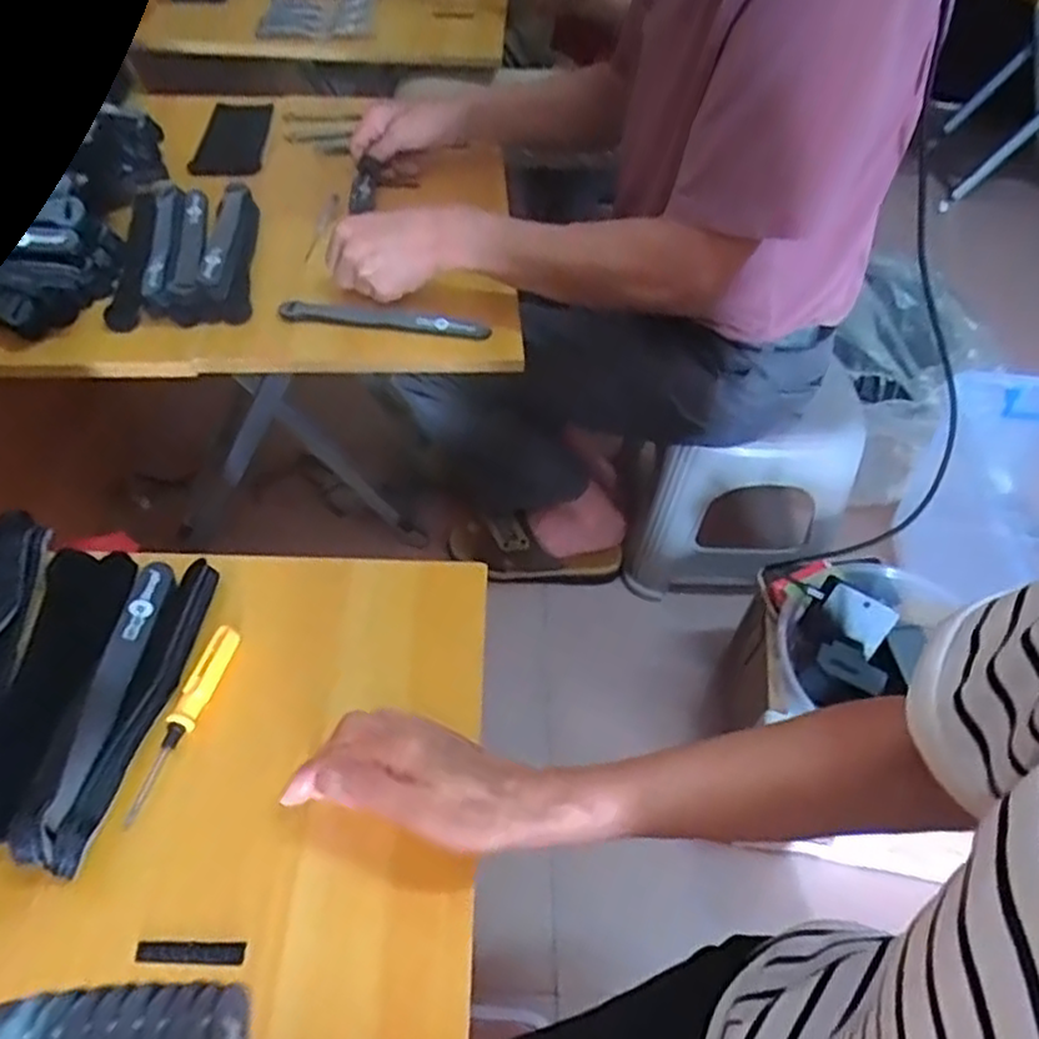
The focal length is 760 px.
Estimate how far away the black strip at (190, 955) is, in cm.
37.9
